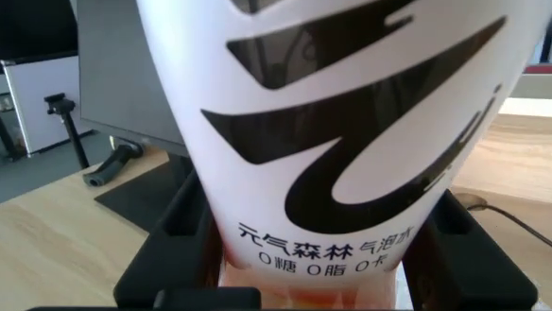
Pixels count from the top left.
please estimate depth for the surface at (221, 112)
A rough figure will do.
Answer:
0.05 metres.
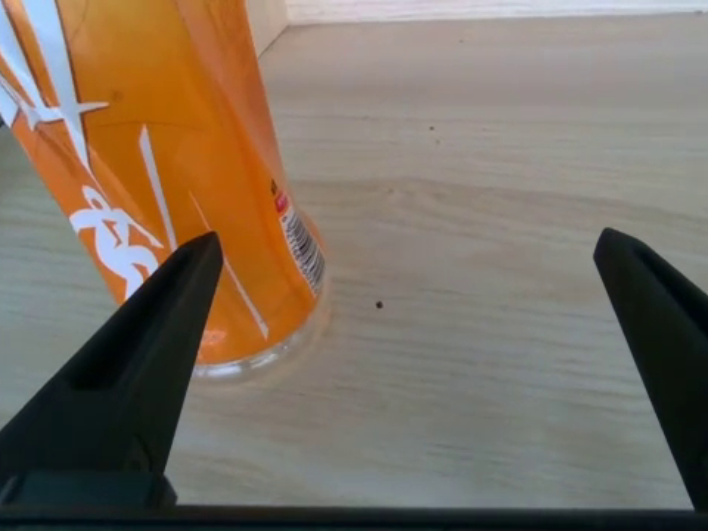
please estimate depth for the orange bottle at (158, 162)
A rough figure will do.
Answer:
0.11 metres.
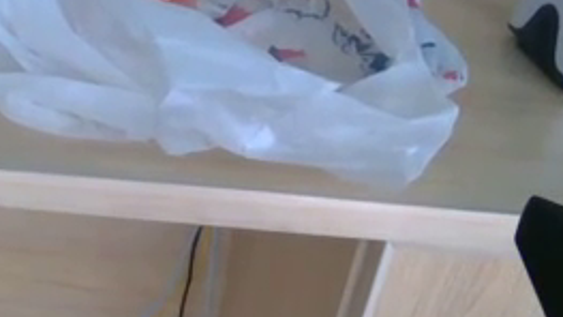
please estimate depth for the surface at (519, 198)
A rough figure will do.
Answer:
0.33 metres.
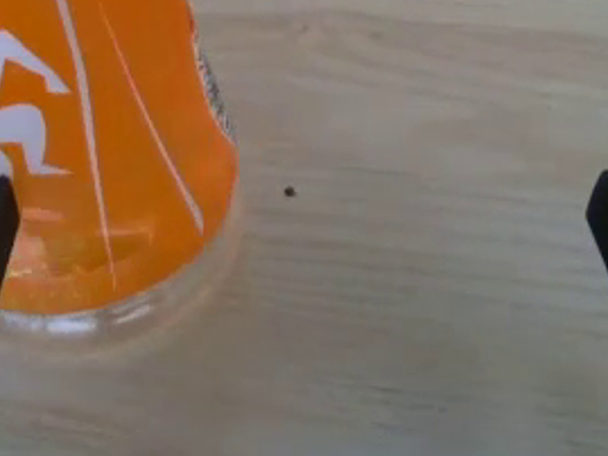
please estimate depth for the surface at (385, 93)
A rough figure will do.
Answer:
0.21 metres.
